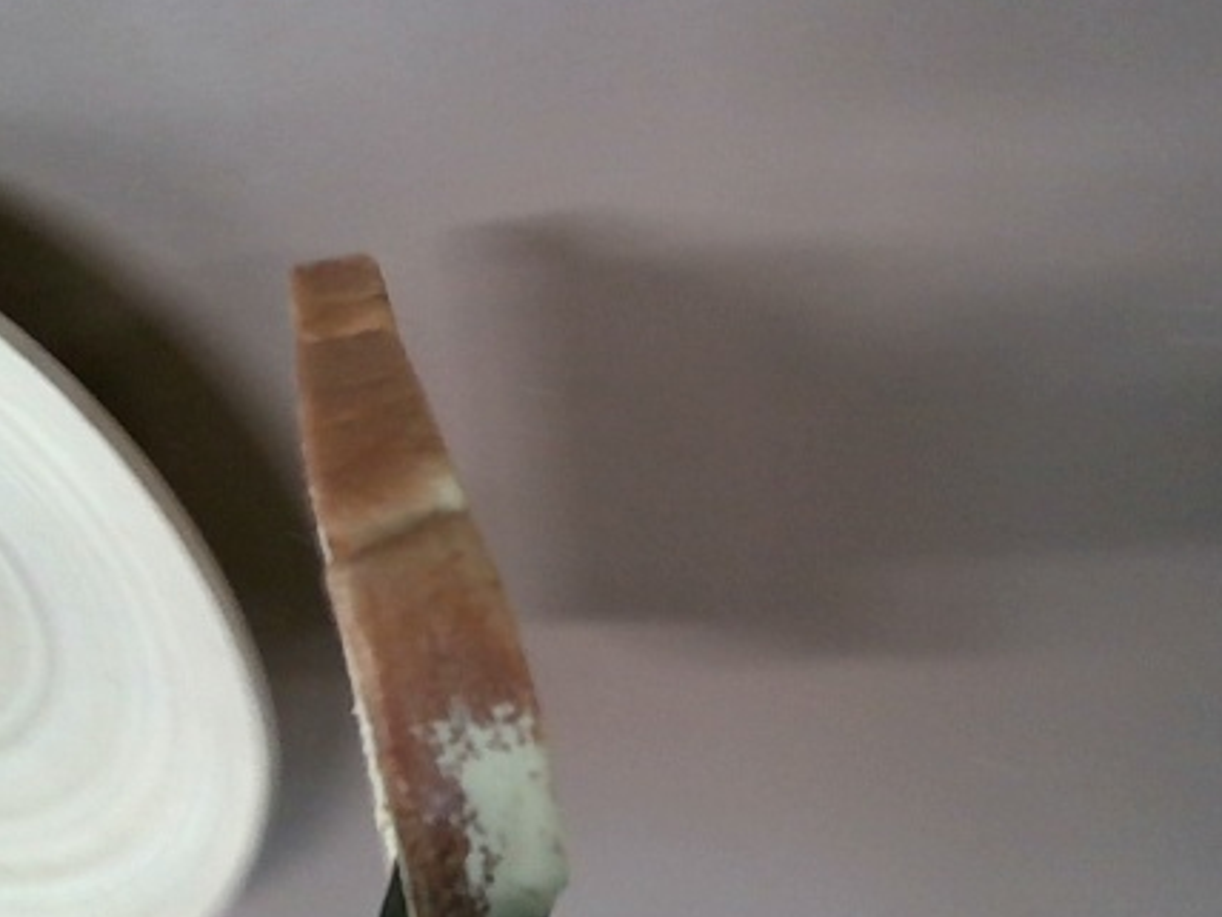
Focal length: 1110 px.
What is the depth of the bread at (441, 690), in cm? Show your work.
True span ≈ 1.9 cm
Edge pixels: (355, 710), (530, 670)
Apparent span = √((530 - 355)² + (710 - 670)²) = 180 px
Depth = focal length · true span / apparent span = 1110 · 1.9 / 180 = 11.7 cm
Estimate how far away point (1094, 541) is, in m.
0.283
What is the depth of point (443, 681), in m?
0.113
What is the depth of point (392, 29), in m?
0.257
